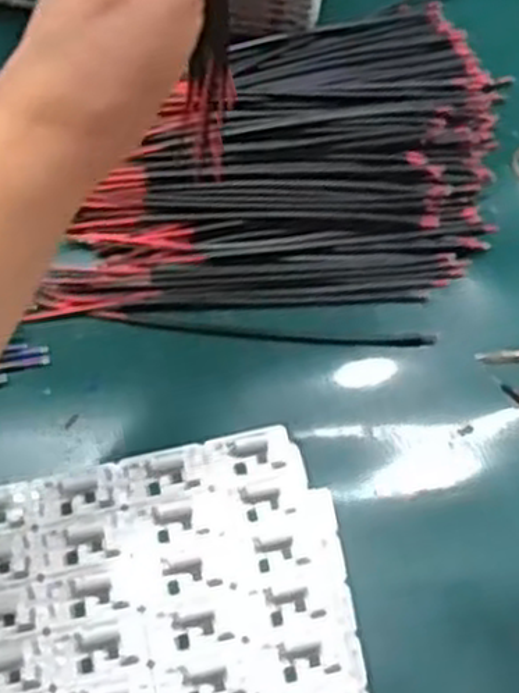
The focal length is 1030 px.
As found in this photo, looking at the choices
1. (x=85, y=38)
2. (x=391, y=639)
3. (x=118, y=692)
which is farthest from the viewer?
(x=391, y=639)

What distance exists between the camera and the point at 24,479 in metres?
0.44

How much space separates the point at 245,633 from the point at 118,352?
0.467 feet

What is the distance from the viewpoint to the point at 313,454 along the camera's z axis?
44.9 centimetres

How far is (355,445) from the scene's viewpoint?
45.3cm

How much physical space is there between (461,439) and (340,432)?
53 millimetres

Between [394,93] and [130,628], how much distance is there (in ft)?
0.92

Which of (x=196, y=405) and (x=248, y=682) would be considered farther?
(x=196, y=405)

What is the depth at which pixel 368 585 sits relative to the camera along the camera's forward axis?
42.8 centimetres

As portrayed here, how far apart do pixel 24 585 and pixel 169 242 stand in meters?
0.17

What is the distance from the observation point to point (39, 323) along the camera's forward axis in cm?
48.0

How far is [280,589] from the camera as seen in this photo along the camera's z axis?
1.307ft

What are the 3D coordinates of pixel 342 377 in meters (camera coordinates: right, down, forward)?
(0.037, 0.013, 0.467)

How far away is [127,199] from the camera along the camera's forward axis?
1.599 feet

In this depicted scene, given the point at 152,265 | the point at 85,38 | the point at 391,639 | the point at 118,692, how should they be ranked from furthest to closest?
the point at 152,265, the point at 391,639, the point at 118,692, the point at 85,38

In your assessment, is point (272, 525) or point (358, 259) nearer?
point (272, 525)

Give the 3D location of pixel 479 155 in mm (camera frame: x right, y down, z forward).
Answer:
(112, -97, 518)

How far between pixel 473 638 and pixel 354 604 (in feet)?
0.16

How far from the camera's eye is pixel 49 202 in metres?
0.31

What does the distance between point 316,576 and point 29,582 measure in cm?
10.7

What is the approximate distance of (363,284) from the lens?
48.9 centimetres

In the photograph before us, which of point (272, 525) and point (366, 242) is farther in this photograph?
point (366, 242)

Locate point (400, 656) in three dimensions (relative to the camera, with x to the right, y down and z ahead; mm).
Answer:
(55, 119, 418)
